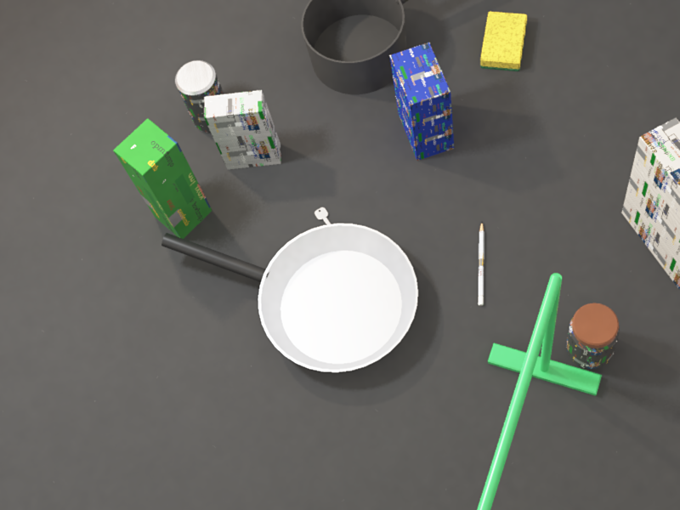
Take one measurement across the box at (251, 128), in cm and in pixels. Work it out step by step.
Physical size ≈ 9.7 cm
Endpoints: (212, 133), (273, 126)
Size in pixels = √((273 - 212)² + (133 - 126)²) = 61 px
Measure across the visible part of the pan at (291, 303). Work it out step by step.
Physical size ≈ 19.0 cm
Endpoints: (288, 242), (294, 361)
Size in pixels = √((294 - 288)² + (361 - 242)²) = 119 px
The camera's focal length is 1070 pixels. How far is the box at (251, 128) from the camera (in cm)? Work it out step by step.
Depth = focal length · physical size / size in pixels = 1070 · 9.7 / 61 = 170.1 cm
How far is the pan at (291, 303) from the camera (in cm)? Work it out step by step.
Depth = focal length · physical size / size in pixels = 1070 · 19.0 / 119 = 170.8 cm
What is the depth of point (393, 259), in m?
1.636
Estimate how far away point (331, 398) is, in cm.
158.2
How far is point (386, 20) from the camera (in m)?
1.853
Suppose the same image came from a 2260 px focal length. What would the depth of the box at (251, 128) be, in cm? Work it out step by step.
Depth = focal length · physical size / size in pixels = 2260 · 9.7 / 61 = 359.4 cm
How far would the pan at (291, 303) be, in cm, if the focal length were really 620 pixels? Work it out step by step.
Depth = focal length · physical size / size in pixels = 620 · 19.0 / 119 = 99.0 cm
